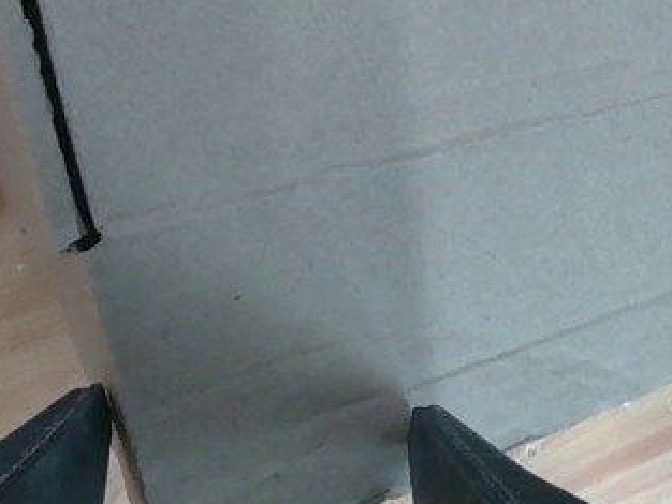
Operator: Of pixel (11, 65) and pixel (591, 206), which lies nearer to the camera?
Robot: Pixel (11, 65)
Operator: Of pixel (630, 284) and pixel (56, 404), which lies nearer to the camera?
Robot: Pixel (56, 404)
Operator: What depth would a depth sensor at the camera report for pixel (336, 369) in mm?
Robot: 144 millimeters
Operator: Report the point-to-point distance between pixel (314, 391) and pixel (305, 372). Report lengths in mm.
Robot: 4 millimeters
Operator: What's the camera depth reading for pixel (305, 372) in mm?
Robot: 142 millimeters
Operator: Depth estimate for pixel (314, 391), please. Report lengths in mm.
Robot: 143 millimeters
